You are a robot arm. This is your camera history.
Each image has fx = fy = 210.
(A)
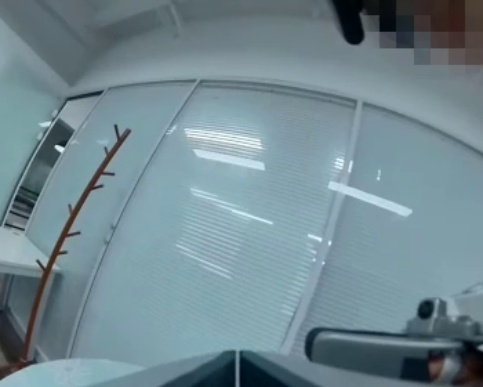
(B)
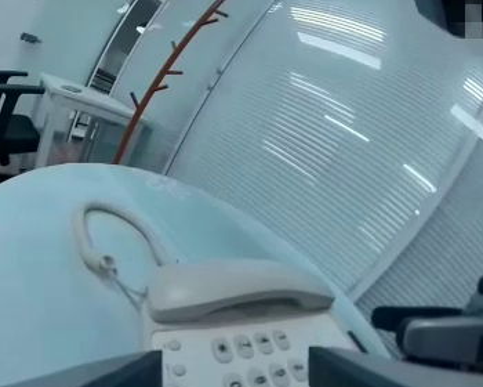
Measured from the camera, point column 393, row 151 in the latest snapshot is 68 centimetres away.
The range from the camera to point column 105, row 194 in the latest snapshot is 32 centimetres.
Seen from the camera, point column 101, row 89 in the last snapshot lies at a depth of 212 centimetres.
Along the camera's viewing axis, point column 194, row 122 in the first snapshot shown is 133 centimetres out.
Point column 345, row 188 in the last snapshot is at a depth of 73 centimetres.
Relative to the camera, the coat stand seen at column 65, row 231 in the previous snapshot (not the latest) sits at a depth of 84 centimetres.
